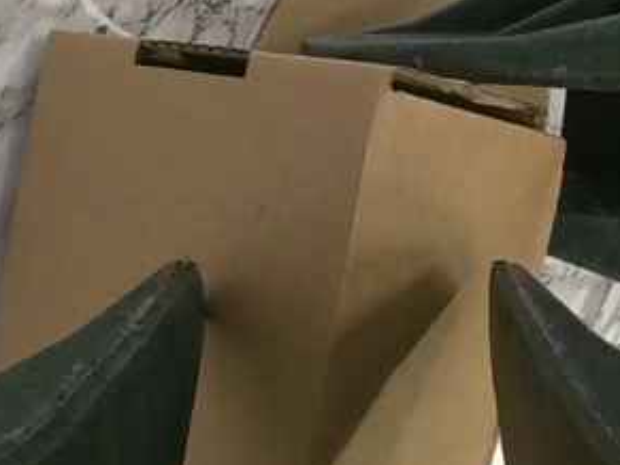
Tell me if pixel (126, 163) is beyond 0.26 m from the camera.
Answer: no
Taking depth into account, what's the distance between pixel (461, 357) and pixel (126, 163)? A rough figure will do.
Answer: A straight line from pixel (461, 357) to pixel (126, 163) would be 0.07 m long.
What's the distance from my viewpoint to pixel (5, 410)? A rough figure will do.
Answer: Pixel (5, 410) sits 0.09 m from the camera.
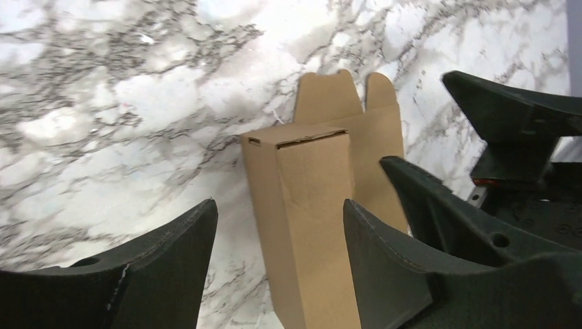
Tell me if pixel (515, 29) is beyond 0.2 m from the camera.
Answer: yes
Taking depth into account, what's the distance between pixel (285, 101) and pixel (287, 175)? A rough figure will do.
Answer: A straight line from pixel (285, 101) to pixel (287, 175) would be 0.11 m long.
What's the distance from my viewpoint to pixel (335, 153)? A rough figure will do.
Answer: Pixel (335, 153) sits 0.19 m from the camera.
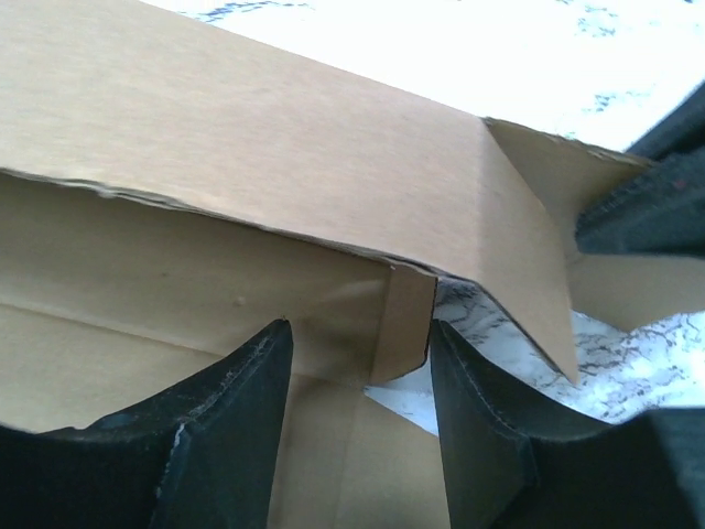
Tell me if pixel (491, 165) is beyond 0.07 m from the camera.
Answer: yes
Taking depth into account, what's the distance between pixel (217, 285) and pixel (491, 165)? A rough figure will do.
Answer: A straight line from pixel (217, 285) to pixel (491, 165) would be 0.11 m long.
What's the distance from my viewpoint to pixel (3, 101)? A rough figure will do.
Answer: Pixel (3, 101) sits 0.09 m from the camera.
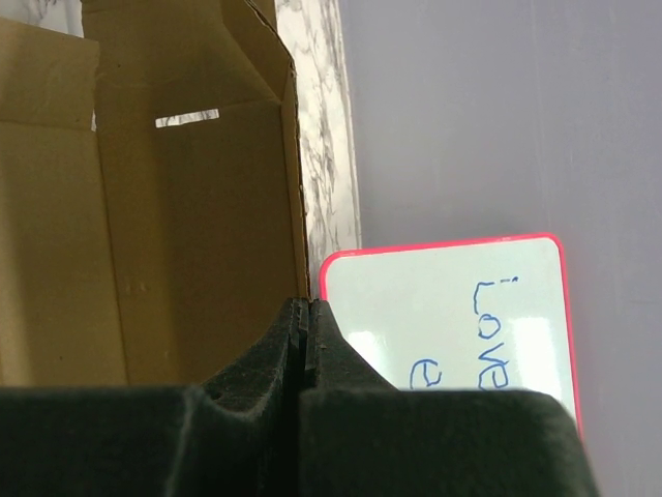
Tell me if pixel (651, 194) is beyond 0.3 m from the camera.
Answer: yes
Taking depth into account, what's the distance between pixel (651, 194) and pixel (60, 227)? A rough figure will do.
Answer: A straight line from pixel (651, 194) to pixel (60, 227) would be 0.57 m long.
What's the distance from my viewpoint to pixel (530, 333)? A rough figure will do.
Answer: Pixel (530, 333) sits 0.50 m from the camera.
